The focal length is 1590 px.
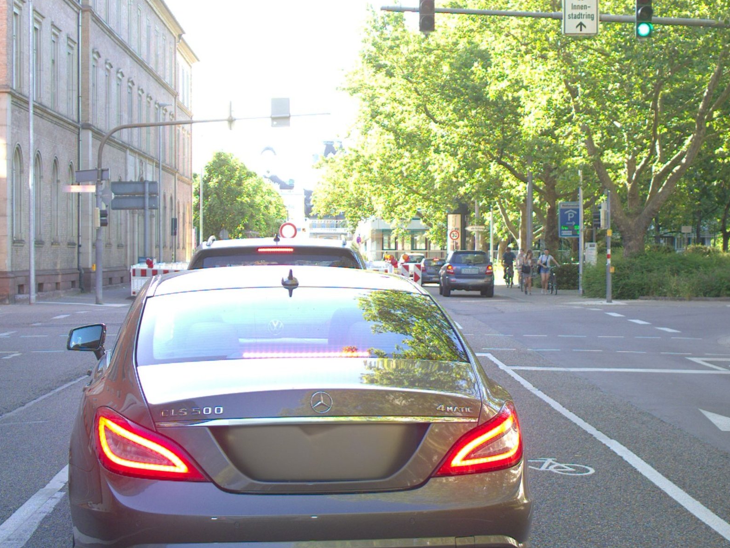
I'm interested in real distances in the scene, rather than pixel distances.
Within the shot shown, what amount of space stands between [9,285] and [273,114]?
9.52 meters

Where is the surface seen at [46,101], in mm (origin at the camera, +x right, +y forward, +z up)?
(-8959, 44539, 4795)

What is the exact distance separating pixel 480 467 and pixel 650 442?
7.39 meters

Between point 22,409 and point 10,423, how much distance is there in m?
1.52

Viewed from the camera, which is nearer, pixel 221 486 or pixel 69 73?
pixel 221 486

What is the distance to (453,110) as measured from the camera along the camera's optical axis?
223 ft

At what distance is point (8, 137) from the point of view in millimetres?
44154

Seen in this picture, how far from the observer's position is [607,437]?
1314cm

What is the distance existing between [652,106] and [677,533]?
39908mm

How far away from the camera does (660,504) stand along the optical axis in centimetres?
974

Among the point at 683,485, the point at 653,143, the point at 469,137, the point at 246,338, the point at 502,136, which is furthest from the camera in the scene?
the point at 502,136

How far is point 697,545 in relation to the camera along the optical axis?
8.40m

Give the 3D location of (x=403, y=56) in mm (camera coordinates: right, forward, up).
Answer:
(1697, 71163, 9668)

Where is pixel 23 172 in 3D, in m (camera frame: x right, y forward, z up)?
(-9.55, 44.32, 2.81)

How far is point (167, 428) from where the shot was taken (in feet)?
18.7

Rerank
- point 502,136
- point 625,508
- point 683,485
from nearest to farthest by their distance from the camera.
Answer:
point 625,508 → point 683,485 → point 502,136

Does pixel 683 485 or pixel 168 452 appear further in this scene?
pixel 683 485

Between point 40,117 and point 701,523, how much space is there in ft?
131

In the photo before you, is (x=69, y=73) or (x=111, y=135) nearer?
(x=69, y=73)

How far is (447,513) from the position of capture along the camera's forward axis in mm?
5648

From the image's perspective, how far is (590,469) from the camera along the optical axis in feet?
36.8

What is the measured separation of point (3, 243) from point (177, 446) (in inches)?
1563

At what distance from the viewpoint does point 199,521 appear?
564cm
